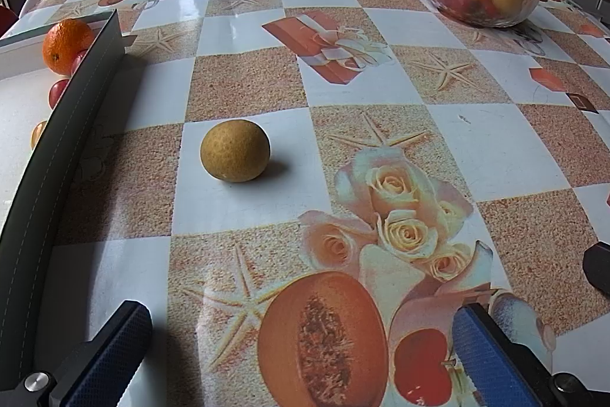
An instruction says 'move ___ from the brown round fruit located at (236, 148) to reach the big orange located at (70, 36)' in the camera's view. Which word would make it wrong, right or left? Right
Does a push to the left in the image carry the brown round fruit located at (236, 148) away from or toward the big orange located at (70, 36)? Toward
